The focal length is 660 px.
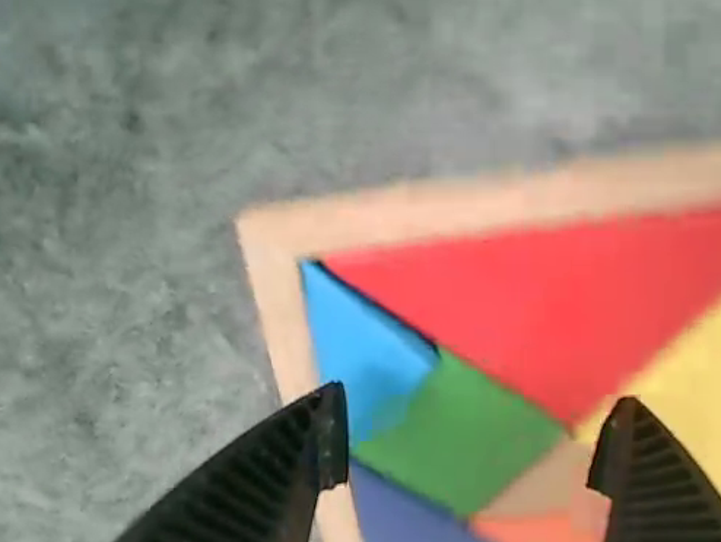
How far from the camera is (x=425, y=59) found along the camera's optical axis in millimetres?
122

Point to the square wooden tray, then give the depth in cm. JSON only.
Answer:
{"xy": [269, 317], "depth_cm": 13.9}

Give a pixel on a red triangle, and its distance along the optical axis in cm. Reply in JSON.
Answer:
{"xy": [559, 294], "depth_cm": 13.0}

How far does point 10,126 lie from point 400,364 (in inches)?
3.52

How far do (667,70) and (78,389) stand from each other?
14.4cm

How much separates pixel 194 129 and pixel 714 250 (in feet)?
0.338

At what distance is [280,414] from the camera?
115mm

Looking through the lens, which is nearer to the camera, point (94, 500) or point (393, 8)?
point (393, 8)

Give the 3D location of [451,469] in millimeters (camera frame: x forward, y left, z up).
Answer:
(152, -21, -47)

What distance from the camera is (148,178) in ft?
0.443

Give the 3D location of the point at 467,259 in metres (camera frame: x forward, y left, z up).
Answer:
(0.128, -0.021, 0.002)

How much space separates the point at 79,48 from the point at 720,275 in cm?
12.9

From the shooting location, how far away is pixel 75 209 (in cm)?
13.9

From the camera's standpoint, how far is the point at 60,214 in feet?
0.458

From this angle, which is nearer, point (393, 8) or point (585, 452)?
point (393, 8)

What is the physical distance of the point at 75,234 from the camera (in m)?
0.141

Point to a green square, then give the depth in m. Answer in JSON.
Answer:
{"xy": [464, 440], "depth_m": 0.148}

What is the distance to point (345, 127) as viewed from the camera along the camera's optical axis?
12.8 centimetres

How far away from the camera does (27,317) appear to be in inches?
5.94

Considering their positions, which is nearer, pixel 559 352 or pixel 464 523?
pixel 559 352
